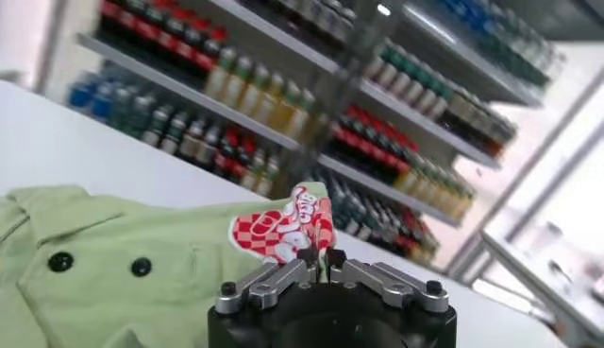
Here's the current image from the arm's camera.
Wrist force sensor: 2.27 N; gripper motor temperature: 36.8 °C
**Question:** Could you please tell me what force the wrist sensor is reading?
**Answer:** 2.27 N

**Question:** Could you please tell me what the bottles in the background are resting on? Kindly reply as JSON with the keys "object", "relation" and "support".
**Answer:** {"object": "bottles", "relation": "on", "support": "shelves"}

**Question:** Camera-to-spot at pixel <280, 61> range? A rough figure will do.
**Answer:** 145 cm

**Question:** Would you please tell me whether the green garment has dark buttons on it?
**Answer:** Yes, the green garment has dark buttons.

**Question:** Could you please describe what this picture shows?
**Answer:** A black and grey gripper is at a light green garment with dark buttons and a red-and-white patterned patch, lying on a white surface in front of shelves full of bottles.

